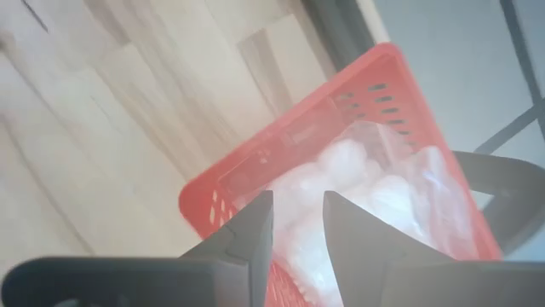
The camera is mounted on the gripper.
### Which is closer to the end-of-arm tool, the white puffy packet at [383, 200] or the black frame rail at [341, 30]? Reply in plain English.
The white puffy packet is the closer one.

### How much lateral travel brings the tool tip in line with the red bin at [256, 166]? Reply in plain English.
It comes to 0.020 m left.

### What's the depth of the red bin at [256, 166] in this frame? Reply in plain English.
Roughly 0.165 m from the viewpoint.

